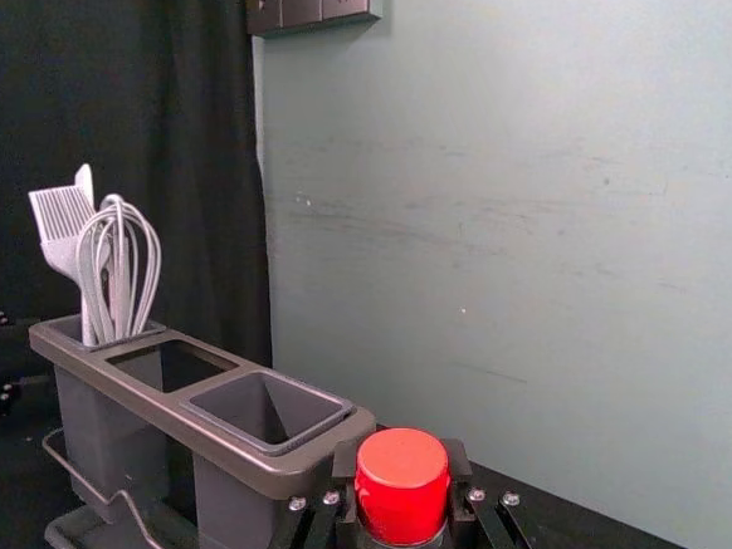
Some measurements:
From the spot at (460, 515), how far is the spot at (53, 241)?
1: 44 cm
2: 69 cm
3: 28 cm
4: 110 cm
3
What distance is the spot at (460, 515) from the camera at?
1: 18 cm
2: 12 cm
2
how much behind the spot at (53, 241) is the spot at (585, 167)
1: 141 cm
2: 34 cm
3: 69 cm
4: 16 cm
2
